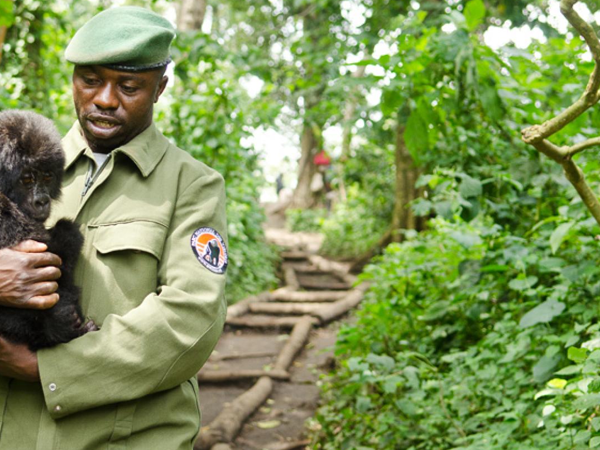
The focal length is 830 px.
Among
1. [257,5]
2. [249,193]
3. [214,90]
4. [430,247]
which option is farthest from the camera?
[257,5]

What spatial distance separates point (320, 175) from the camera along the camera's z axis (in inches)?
876

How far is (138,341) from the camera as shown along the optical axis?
206cm

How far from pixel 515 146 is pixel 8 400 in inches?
142

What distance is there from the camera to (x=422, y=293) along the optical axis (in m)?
6.45

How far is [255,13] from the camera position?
2174 centimetres

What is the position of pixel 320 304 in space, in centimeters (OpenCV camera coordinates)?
(27, 108, 1146)

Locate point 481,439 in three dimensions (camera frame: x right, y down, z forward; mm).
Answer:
(894, 1059, 4212)

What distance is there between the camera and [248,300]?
1107 centimetres

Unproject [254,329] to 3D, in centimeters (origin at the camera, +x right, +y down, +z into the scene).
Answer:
(-57, 129, 1025)

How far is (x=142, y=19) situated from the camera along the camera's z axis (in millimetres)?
2336

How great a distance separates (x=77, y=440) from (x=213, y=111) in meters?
8.27

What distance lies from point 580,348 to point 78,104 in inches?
89.6

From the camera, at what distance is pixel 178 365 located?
2122 millimetres

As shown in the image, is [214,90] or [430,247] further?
[214,90]

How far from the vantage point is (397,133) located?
9.54 m

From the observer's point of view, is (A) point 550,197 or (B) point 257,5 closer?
(A) point 550,197

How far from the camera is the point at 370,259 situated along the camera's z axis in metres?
13.2

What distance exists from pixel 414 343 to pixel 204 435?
166 cm

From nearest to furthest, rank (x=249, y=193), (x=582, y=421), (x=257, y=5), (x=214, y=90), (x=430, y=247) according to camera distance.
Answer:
(x=582, y=421), (x=430, y=247), (x=214, y=90), (x=249, y=193), (x=257, y=5)

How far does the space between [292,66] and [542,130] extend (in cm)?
1060

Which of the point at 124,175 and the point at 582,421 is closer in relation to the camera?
the point at 124,175

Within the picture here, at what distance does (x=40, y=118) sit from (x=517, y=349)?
295 cm
